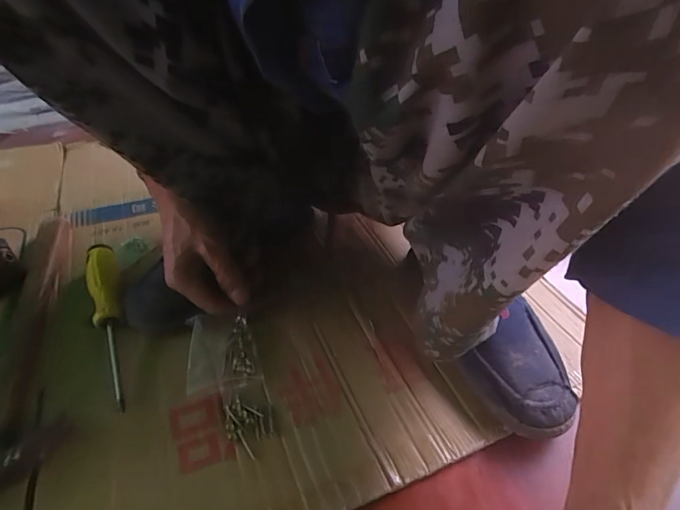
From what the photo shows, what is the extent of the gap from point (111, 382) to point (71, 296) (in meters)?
0.15

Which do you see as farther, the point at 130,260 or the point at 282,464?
the point at 130,260

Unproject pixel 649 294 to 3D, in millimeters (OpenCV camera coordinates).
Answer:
(177, 23, 238)

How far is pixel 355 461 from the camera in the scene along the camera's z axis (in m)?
0.34

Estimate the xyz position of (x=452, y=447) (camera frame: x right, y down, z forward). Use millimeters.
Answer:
(97, 166, 359)

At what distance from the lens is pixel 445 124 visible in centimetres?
15.3

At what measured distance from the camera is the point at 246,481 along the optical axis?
32.7 centimetres

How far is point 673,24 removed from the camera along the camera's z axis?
93mm

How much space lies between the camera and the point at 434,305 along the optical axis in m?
0.34

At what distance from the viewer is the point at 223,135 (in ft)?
1.04

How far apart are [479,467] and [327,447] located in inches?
5.28

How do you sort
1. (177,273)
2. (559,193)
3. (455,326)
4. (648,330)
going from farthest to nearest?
(177,273) > (455,326) > (648,330) > (559,193)

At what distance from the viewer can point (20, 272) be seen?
1.507ft

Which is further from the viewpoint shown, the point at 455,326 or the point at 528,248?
the point at 455,326

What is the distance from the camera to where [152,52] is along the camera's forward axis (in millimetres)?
219

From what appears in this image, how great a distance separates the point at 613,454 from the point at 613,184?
181 mm

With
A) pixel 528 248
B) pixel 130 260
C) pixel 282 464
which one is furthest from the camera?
pixel 130 260

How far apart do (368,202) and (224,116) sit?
160 millimetres

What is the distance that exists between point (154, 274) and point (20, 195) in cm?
38.2

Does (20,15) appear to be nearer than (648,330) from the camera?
Yes

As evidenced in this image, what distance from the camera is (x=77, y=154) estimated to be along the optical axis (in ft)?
2.28

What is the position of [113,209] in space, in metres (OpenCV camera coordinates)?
(-0.323, -0.065, 0.590)

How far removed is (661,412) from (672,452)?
23 mm
